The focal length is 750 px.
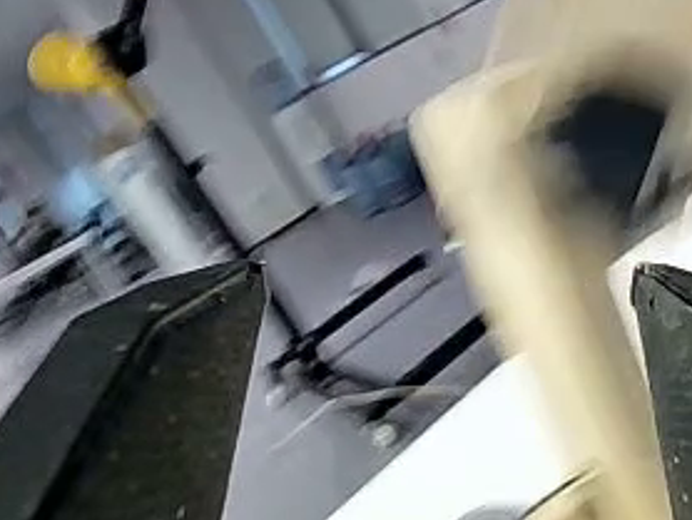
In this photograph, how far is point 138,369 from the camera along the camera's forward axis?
0.232 feet

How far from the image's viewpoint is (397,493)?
1.662 feet

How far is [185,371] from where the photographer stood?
0.259 feet

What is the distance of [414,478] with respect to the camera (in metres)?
0.510

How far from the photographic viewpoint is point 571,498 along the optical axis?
6.43 inches

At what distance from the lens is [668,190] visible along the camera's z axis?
124 mm

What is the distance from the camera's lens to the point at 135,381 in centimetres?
7.0
